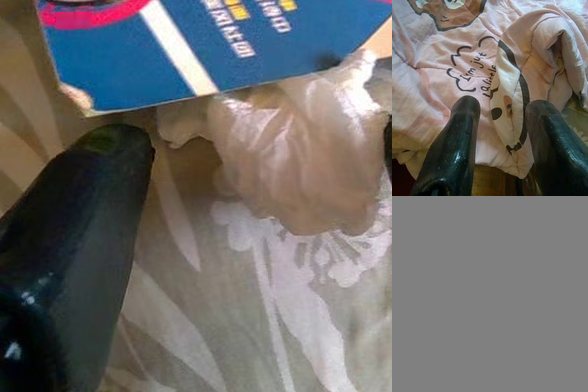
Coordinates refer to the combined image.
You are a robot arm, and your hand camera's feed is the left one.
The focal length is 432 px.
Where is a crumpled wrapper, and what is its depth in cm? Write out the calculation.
Pixel: (295, 161)
Edges: (266, 85), (307, 235)
Span in pixels = sqrt((307 - 266)**2 + (235 - 85)**2) = 156 px
Physical span ~ 3.6 cm
Depth = focal length * physical span / span in pixels = 432 * 3.6 / 156 = 10.0 cm
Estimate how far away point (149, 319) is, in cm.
12.5
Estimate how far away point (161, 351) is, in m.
0.128
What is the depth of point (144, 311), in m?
0.124
